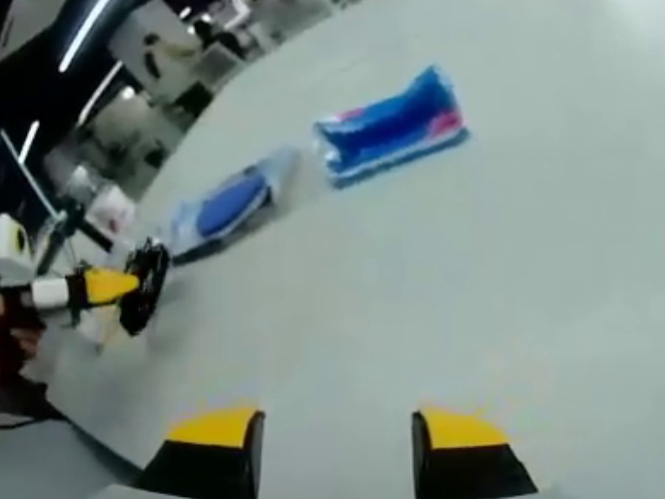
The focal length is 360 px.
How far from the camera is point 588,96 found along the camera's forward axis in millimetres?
201

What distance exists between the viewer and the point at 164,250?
322 millimetres

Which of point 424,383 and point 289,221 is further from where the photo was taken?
point 289,221

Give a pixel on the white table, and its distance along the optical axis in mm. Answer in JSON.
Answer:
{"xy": [585, 240], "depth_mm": 153}

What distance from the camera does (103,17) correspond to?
334.0 centimetres

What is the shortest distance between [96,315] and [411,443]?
1.456 feet

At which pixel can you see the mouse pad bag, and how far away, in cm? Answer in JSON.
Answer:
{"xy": [229, 202], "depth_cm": 40.3}

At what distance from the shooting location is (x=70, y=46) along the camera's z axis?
3151 millimetres

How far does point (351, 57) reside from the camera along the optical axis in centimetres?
53.9

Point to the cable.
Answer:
(144,289)

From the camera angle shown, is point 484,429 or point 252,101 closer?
point 484,429

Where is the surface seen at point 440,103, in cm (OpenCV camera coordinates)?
(9.0, -12.1, 27.4)

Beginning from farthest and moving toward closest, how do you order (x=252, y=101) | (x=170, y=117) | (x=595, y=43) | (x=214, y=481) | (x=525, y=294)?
(x=170, y=117), (x=252, y=101), (x=595, y=43), (x=525, y=294), (x=214, y=481)

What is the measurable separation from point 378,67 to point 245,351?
0.392m

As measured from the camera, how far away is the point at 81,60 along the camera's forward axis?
3536 millimetres

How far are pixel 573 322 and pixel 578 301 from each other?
0.011m

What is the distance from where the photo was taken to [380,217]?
0.256m

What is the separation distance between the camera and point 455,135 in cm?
25.3

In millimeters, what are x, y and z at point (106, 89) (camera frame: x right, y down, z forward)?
(-3129, -2199, 3936)

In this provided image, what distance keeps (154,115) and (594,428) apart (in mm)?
4895
